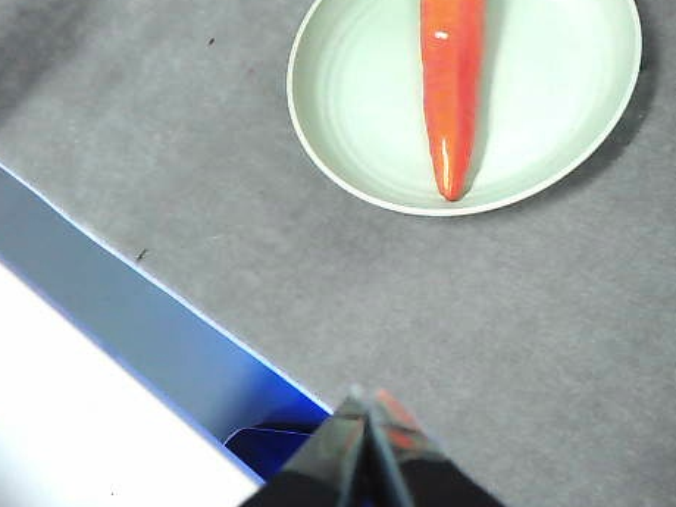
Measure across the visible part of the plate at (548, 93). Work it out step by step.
True size ~ 19.8 cm
Edges: (285, 84), (639, 64)
Size in pixels = sqrt((639 - 285)**2 + (84 - 64)**2) = 355 px
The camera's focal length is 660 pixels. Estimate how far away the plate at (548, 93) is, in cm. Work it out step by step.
Distance = focal length * true size / size in pixels = 660 * 19.8 / 355 = 36.8 cm
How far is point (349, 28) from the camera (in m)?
0.427
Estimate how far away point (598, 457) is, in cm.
31.4
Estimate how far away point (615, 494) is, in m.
0.308
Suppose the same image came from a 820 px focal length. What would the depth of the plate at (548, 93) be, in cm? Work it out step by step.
Distance = focal length * true size / size in pixels = 820 * 19.8 / 355 = 45.7 cm
